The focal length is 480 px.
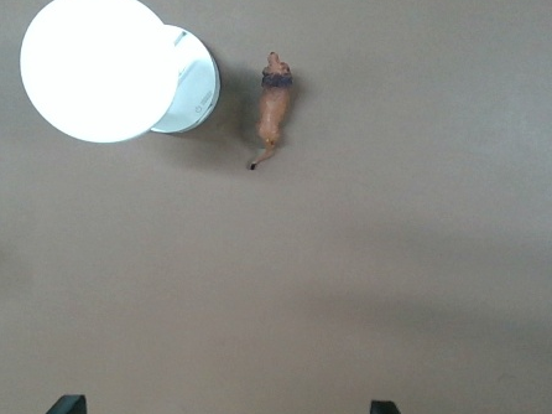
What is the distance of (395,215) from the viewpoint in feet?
1.98

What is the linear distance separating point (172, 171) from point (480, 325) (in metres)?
0.44

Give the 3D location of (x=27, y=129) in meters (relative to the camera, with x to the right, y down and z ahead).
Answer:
(-0.311, -0.096, 0.595)

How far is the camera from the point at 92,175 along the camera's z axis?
60.3 cm

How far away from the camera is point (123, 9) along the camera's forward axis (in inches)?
14.62

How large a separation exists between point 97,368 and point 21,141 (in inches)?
12.45

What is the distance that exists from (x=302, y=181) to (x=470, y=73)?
232 mm

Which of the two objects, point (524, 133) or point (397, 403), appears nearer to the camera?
point (524, 133)

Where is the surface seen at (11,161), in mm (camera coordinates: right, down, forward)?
(-336, -57, 601)

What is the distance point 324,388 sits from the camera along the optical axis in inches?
25.03

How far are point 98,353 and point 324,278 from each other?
0.33 m

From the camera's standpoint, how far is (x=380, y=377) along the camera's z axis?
0.63m

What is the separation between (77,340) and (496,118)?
23.90 inches

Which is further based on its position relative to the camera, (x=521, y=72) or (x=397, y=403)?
(x=397, y=403)

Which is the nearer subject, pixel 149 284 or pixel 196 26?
pixel 196 26

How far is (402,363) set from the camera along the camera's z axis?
0.63 metres

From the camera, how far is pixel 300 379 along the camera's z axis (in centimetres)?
63.5

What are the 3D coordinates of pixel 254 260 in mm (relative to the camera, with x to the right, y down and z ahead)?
(-28, 70, 613)

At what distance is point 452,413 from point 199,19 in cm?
60.1

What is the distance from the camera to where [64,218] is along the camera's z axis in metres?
0.61

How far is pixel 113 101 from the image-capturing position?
369mm
